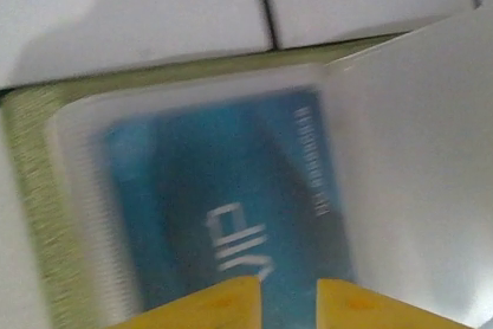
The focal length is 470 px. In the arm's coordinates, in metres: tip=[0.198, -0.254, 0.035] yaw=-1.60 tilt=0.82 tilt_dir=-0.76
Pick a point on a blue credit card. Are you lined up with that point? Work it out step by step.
Blue credit card: at (225, 212)
Spot straight below the gripper: (224, 279)
Error right in the picture: about -0.006 m
Error up in the picture: about 0.017 m
Picture right, in the arm's axes = (cos(yaw), sin(yaw)) = (cos(-1.60), sin(-1.60)) = (-0.029, -1.000)
Picture up, in the arm's axes = (-sin(yaw), cos(yaw)) = (1.000, -0.029)
Move = error right * picture right + error up * picture up = -0.006 * (-0.029, -1.000) + 0.017 * (1.000, -0.029) = (0.017, 0.006) m
Goal = tip + move = (0.198, -0.254) + (0.017, 0.006) = (0.215, -0.248) m
Distance to move = sqrt(0.017^2 + 0.006^2) = 0.018 m
Lined up (within 0.02 m)? 0.018 < 0.02, so yes
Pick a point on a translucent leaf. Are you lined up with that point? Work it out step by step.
Translucent leaf: at (460, 176)
Spot straight below the gripper: (224, 279)
Error right in the picture: about 0.074 m
Error up in the picture: about 0.026 m
Picture right, in the arm's axes = (cos(yaw), sin(yaw)) = (cos(-1.60), sin(-1.60)) = (-0.029, -1.000)
Picture up, in the arm's axes = (-sin(yaw), cos(yaw)) = (1.000, -0.029)
Move = error right * picture right + error up * picture up = 0.074 * (-0.029, -1.000) + 0.026 * (1.000, -0.029) = (0.024, -0.075) m
Goal = tip + move = (0.198, -0.254) + (0.024, -0.075) = (0.222, -0.329) m
Distance to move = sqrt(0.024^2 + (-0.075)^2) = 0.079 m
Lined up (within 0.02 m)? 0.079 >= 0.02, so no
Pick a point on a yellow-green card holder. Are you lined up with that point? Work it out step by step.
Yellow-green card holder: at (28, 200)
Spot straight below the gripper: (224, 279)
Error right in the picture: about -0.044 m
Error up in the picture: about 0.020 m
Picture right, in the arm's axes = (cos(yaw), sin(yaw)) = (cos(-1.60), sin(-1.60)) = (-0.029, -1.000)
Picture up, in the arm's axes = (-sin(yaw), cos(yaw)) = (1.000, -0.029)
Move = error right * picture right + error up * picture up = -0.044 * (-0.029, -1.000) + 0.020 * (1.000, -0.029) = (0.021, 0.043) m
Goal = tip + move = (0.198, -0.254) + (0.021, 0.043) = (0.219, -0.211) m
Distance to move = sqrt(0.021^2 + 0.043^2) = 0.048 m
Lined up (within 0.02 m)? 0.048 >= 0.02, so no
